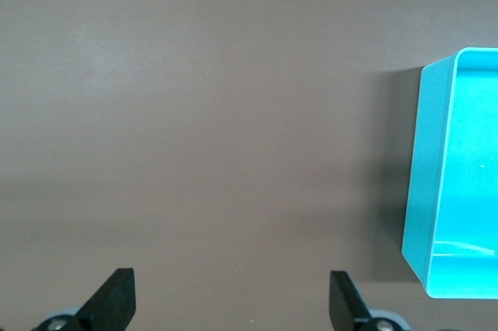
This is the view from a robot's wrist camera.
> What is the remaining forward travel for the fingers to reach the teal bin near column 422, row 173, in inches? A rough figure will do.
12 inches
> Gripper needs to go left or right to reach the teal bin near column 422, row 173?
Right
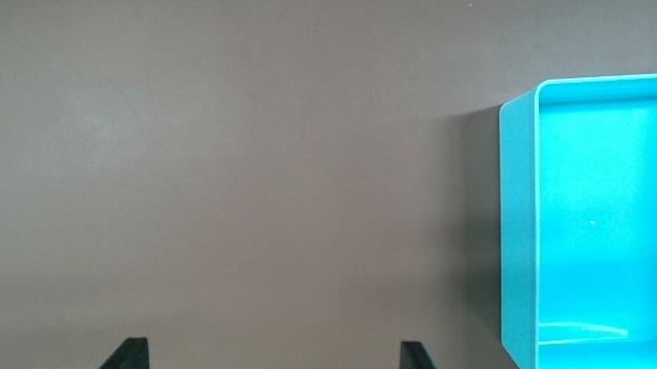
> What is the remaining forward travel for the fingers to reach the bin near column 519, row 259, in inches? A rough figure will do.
11 inches
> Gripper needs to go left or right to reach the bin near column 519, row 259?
Right
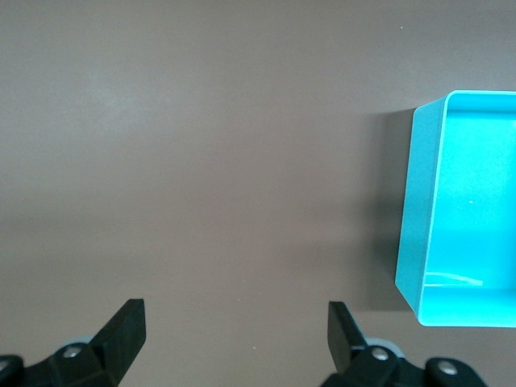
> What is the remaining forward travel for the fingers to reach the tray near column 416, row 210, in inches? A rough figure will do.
12 inches
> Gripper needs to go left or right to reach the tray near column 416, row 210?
Right
